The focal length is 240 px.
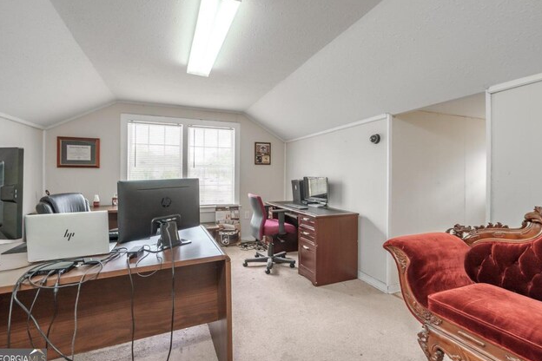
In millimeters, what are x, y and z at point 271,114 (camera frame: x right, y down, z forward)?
(5, -1094, 3956)

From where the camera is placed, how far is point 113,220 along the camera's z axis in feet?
10.9

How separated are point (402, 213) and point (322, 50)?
1881 millimetres

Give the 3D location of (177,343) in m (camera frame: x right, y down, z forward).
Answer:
(-0.70, 1.22, 1.78)

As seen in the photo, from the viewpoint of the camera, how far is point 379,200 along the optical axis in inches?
107

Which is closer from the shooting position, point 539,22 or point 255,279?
point 539,22

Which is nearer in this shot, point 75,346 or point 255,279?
point 75,346

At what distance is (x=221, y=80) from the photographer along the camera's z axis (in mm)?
2899

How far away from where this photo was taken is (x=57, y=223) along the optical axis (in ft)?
3.80

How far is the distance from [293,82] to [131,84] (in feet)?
6.74

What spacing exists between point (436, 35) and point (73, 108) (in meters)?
4.06

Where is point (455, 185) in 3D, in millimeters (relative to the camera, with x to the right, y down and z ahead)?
(2230, 59, 2915)

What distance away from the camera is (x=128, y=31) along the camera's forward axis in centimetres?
192

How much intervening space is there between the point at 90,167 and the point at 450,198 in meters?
4.90

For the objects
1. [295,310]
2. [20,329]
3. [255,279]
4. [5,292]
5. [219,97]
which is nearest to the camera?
[5,292]

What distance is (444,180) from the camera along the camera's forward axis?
2.86 m

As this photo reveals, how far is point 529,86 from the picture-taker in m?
1.61

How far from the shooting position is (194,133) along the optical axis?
13.5 ft

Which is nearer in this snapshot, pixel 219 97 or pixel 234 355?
pixel 234 355

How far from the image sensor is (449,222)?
289 cm

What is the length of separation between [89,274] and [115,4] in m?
1.73

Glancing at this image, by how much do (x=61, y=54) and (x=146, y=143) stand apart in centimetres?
187

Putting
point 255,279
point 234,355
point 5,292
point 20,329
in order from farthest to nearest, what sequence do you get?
point 255,279, point 234,355, point 20,329, point 5,292
